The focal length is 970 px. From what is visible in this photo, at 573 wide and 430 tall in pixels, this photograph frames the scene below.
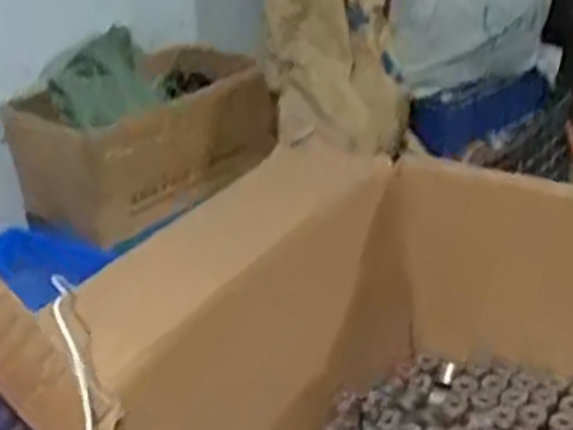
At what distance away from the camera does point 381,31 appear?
1842mm

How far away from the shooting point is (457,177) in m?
0.967

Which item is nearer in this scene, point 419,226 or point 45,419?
point 45,419

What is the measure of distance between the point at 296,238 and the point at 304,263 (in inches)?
1.50

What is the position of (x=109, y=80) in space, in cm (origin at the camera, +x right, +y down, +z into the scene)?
(-26.6, -20.2, 145.8)

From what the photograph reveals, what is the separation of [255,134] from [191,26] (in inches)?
16.59

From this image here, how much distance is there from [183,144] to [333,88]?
468mm

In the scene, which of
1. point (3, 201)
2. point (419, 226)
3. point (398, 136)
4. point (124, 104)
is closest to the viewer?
point (419, 226)

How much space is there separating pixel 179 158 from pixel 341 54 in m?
0.525

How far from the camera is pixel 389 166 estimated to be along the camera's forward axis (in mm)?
1022

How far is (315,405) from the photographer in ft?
3.198

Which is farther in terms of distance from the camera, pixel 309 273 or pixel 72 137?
pixel 72 137

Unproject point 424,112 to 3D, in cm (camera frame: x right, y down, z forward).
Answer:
(29.4, -21.9, 205.5)

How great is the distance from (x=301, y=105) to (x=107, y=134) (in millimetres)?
542

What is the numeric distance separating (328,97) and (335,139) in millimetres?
80

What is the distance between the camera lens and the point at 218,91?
4.766 ft

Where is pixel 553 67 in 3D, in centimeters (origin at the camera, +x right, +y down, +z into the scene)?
(62.6, -34.6, 224.6)

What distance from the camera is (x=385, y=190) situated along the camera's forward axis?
104.1 centimetres

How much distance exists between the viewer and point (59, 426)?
0.663m

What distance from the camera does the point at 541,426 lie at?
945 millimetres

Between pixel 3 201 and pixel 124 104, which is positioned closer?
pixel 124 104

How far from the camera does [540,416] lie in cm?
95.3

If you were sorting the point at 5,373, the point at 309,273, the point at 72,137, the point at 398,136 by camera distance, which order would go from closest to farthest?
the point at 5,373
the point at 309,273
the point at 72,137
the point at 398,136
